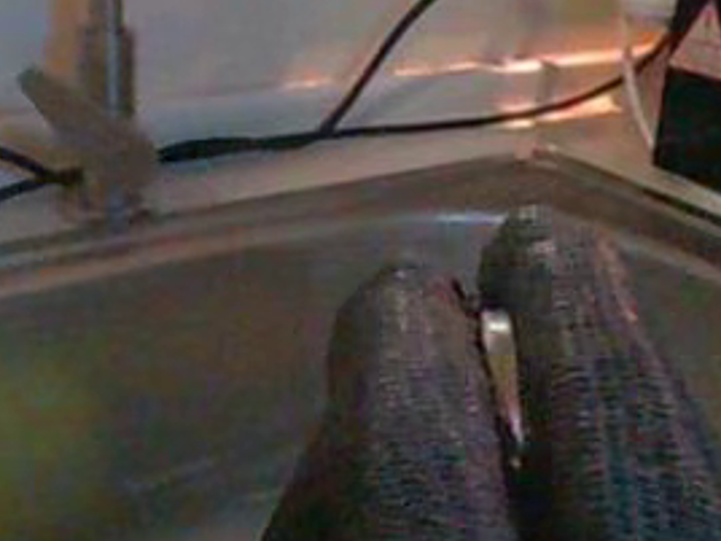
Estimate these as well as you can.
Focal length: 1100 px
Can you tell me which is farther away, point (x=577, y=308) or point (x=111, y=499)?
A: point (x=111, y=499)
B: point (x=577, y=308)
A
Please give distance of point (x=716, y=82) from point (x=111, y=499).
A: 23.3 centimeters
B: 36.7 centimeters
B
Say how far point (x=30, y=114) is from point (x=577, y=308).
A: 83.0 centimeters
B: 47.5 centimeters
C: 253.6 centimeters
D: 145.1 centimeters
B
Depth reading at point (x=192, y=52)?
A: 15.3 centimeters
B: 58.2 centimeters
C: 29.8 centimeters
B
Pick the nearer of point (x=334, y=52) and point (x=30, y=114).
A: point (x=30, y=114)
B: point (x=334, y=52)
A
Can you tell how far point (x=22, y=30) is from the camera?
A: 50.7 centimeters
B: 23.4 centimeters
A
